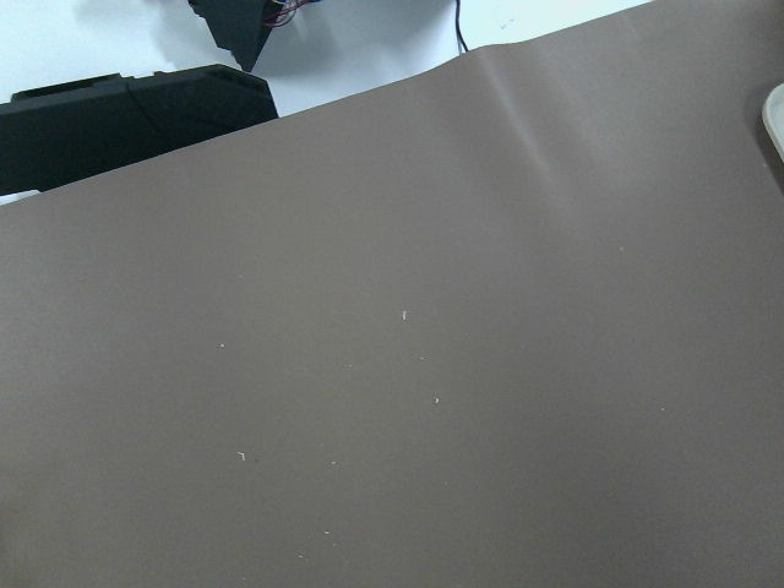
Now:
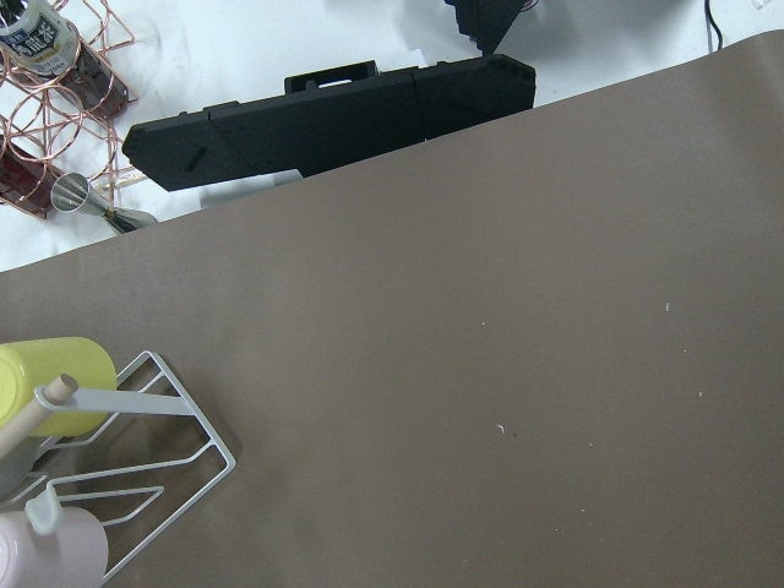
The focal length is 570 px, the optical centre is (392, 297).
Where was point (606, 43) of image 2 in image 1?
[366, 59]
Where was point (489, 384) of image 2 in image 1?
[227, 409]
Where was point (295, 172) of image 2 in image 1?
[35, 193]
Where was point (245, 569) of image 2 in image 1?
out of view
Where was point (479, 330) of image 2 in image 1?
[217, 352]
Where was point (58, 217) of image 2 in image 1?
out of view
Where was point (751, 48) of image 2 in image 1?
[476, 59]
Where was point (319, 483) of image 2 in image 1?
[37, 541]
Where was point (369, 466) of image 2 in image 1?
[95, 514]
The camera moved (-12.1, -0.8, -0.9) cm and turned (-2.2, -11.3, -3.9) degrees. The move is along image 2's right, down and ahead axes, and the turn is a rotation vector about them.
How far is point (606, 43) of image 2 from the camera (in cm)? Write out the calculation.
Same point in image 1: (366, 59)
Lens distortion: small
With the camera's turn undone = (366, 59) rotated by (2.2, 11.3, 3.9) degrees = (497, 32)
Parallax in x = 497 - 606 = -109 px
Pixels from centre = 497 - 392 = 105 px
Depth = (focal length * move right - pixels from centre * move ahead) / parallax = (570 * (-12.1) - 105 * (-0.9)) / (-109) = (-6897 - (-94.5)) / (-109) = -6802.5 / (-109) = 62.4 cm
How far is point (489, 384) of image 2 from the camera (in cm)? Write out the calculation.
Same point in image 1: (227, 409)
Lens distortion: small
With the camera's turn undone = (227, 409) rotated by (2.2, 11.3, 3.9) degrees = (338, 375)
Parallax in x = 338 - 489 = -151 px
Pixels from centre = 338 - 392 = -54 px
Depth = (focal length * move right - pixels from centre * move ahead) / parallax = (570 * (-12.1) - (-54) * (-0.9)) / (-151) = (-6897 - 48.6) / (-151) = -6945.6 / (-151) = 46.0 cm
